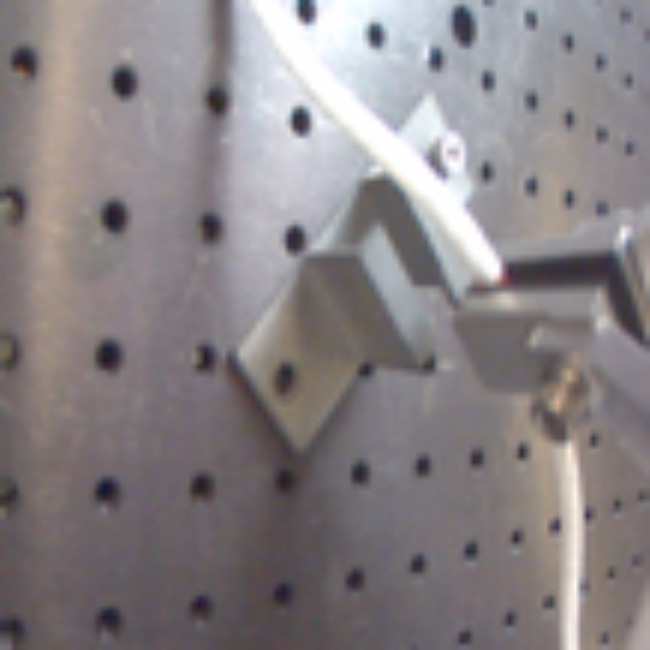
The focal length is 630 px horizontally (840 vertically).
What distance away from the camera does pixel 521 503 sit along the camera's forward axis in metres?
0.219

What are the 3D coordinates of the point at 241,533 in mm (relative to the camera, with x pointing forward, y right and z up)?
(158, -22, -40)

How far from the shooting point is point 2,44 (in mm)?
122

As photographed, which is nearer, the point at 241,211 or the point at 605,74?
the point at 241,211

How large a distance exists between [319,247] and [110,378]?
5.9cm

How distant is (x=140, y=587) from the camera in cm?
14.3

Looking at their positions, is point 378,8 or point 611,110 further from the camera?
point 611,110

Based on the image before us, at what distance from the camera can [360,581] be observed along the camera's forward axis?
18.1 cm

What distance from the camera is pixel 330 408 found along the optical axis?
0.168 meters

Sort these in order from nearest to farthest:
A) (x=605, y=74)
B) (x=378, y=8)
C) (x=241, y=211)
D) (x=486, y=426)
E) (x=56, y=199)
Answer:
(x=56, y=199), (x=241, y=211), (x=378, y=8), (x=486, y=426), (x=605, y=74)

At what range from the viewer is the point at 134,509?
0.467ft

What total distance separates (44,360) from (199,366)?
42 mm

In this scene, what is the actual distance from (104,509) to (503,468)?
5.36 inches

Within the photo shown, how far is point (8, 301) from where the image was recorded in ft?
0.411

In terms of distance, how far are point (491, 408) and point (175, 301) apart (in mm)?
114

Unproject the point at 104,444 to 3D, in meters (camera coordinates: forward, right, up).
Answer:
(0.138, -0.051, -0.021)

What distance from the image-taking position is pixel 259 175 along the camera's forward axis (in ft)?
0.518

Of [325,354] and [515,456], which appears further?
[515,456]

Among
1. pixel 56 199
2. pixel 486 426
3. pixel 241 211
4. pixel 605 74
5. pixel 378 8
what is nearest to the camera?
pixel 56 199

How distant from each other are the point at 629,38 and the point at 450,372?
0.161 m

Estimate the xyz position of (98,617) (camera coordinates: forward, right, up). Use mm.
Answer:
(140, -56, -54)

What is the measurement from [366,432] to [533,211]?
91 millimetres

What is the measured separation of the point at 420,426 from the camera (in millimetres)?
190
